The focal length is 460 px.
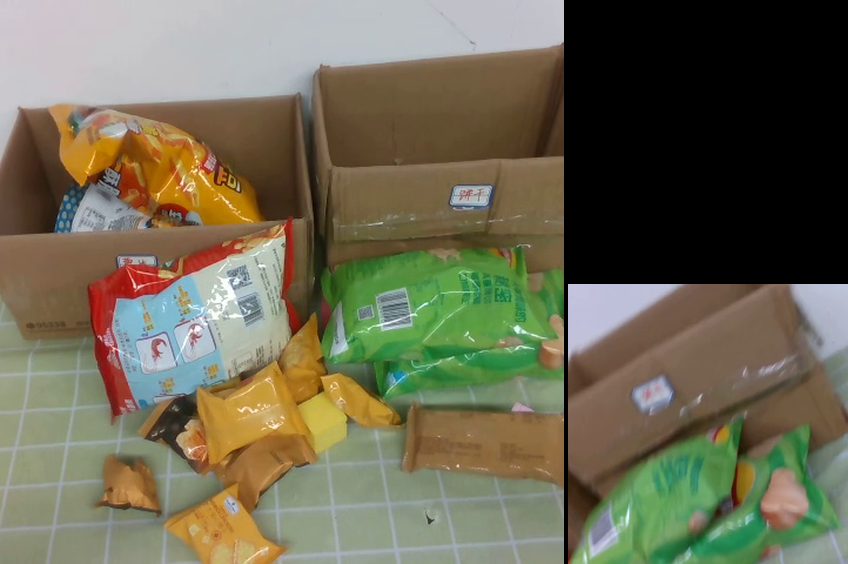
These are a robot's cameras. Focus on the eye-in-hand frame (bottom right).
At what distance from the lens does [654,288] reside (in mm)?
584

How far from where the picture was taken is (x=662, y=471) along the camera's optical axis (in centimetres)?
40.5

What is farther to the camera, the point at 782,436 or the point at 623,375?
the point at 782,436

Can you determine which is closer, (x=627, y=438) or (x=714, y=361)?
(x=714, y=361)

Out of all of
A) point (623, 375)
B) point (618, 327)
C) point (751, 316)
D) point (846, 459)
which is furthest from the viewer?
point (618, 327)

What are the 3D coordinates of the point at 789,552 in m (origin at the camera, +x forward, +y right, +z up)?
(0.409, 0.072, -0.114)

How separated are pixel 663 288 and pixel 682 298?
5.2cm

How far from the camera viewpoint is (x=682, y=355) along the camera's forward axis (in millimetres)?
408

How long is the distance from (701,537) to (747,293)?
0.961 feet

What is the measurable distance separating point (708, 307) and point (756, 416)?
0.168 metres

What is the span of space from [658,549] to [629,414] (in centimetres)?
13.1

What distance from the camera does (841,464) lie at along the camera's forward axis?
0.457 m

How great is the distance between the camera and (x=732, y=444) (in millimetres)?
426

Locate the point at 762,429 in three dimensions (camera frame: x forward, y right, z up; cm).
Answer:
(46.6, 5.5, -0.5)

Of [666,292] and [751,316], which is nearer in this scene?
[751,316]

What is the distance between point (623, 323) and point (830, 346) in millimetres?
271

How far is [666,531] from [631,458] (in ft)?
0.374

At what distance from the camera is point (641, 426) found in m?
0.453

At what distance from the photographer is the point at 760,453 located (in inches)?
17.42

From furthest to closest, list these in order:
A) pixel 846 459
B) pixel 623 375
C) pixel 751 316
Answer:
pixel 846 459 → pixel 623 375 → pixel 751 316

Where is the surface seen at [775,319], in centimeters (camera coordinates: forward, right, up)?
(39.2, 5.7, 8.9)

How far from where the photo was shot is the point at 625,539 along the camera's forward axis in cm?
40.1

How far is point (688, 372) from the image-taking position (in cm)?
41.8
